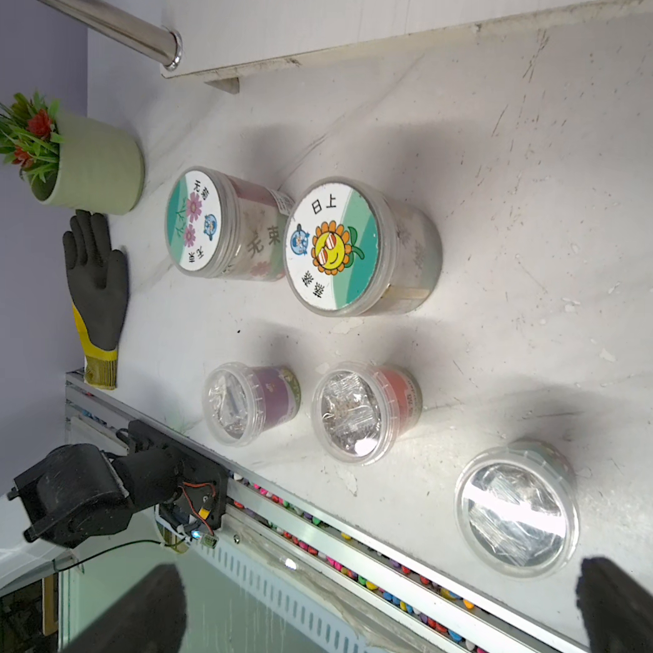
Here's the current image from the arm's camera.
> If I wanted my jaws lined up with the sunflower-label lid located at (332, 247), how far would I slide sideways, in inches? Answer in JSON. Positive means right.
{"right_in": -1.2}
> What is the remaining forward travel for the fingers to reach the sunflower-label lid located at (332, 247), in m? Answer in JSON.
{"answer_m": 0.203}
